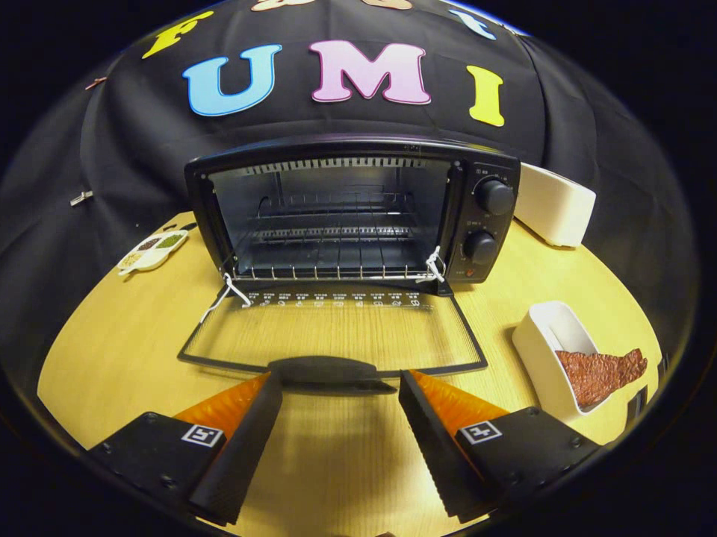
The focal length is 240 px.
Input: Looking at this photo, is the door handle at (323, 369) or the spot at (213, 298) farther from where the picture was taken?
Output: the spot at (213, 298)
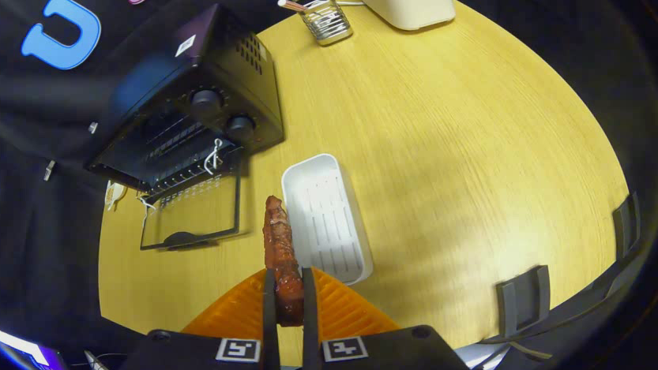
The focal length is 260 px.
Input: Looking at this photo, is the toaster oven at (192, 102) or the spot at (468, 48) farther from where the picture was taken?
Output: the spot at (468, 48)
